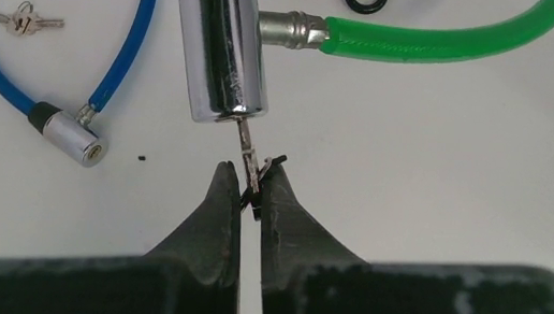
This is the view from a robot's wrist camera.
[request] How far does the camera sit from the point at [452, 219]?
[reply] I'd say 29.6cm.
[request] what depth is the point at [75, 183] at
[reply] The camera is 33.1cm from the point at [75, 183].
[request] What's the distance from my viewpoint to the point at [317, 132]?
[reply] The depth is 31.7cm.
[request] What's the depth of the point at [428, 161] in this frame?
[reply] Its depth is about 30.4cm.
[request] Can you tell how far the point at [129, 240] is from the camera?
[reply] Somewhere near 31.9cm.
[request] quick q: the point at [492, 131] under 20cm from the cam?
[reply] no
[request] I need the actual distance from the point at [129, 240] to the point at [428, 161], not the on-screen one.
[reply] Approximately 20.8cm.
